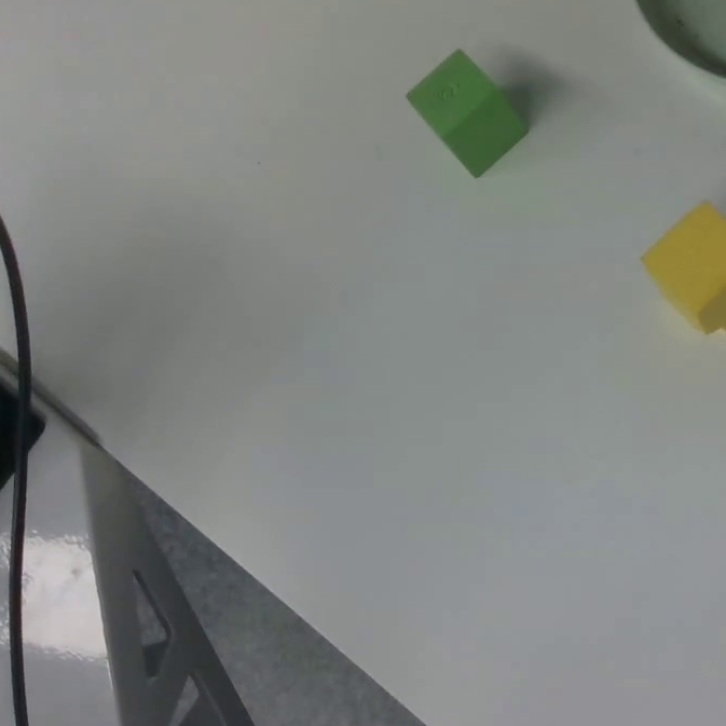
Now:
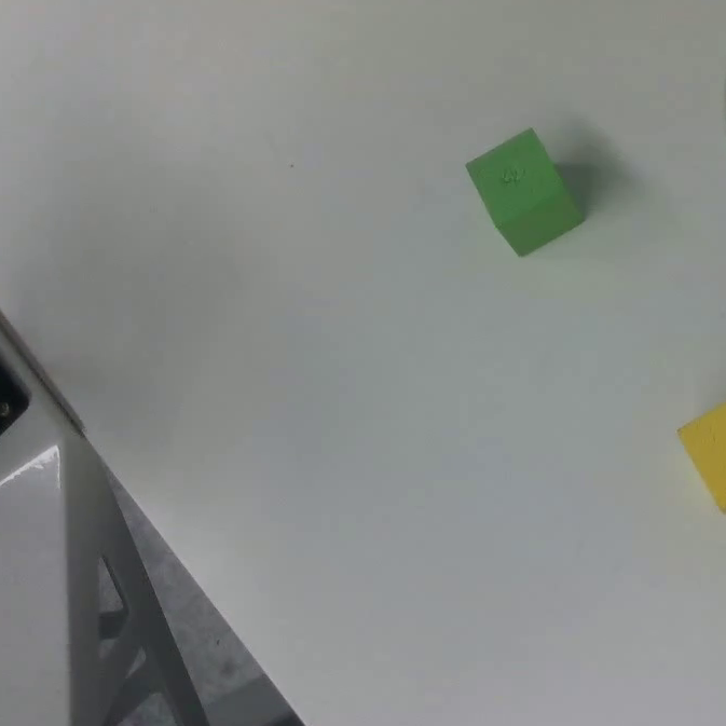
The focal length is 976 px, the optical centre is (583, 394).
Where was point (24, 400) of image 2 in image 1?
[40, 424]
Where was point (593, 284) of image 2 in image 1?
[547, 181]
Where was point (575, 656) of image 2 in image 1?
[592, 516]
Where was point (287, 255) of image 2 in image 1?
[264, 239]
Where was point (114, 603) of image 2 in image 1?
[156, 634]
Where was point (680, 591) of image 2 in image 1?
[682, 427]
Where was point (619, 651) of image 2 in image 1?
[634, 499]
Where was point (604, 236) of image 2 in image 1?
[549, 138]
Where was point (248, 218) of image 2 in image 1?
[225, 218]
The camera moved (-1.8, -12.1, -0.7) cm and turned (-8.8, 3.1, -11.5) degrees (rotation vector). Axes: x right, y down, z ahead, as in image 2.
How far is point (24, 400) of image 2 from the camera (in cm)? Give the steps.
In image 1: (40, 424)
Lens distortion: small
Without the rotation = (40, 424) rotated by (8.8, -3.1, 11.5) degrees = (-20, 153)
Disparity in y = 153 - 400 = -247 px
Pixels from centre = 153 - 394 = -241 px
Depth = (focal length * move down - pixels from centre * move ahead) / disparity = (976 * (-12.1) - (-241) * (-0.7)) / (-247) = (-11809.6 - 168.7) / (-247) = -11978.3 / (-247) = 48.5 cm
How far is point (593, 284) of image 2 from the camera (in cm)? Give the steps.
In image 1: (547, 181)
Lens distortion: small
Without the rotation = (547, 181) rotated by (8.8, -3.1, 11.5) degrees = (552, 9)
Disparity in y = 9 - 284 = -275 px
Pixels from centre = 9 - 394 = -385 px
Depth = (focal length * move down - pixels from centre * move ahead) / disparity = (976 * (-12.1) - (-385) * (-0.7)) / (-275) = (-11809.6 - 269.5) / (-275) = -12079.1 / (-275) = 43.9 cm
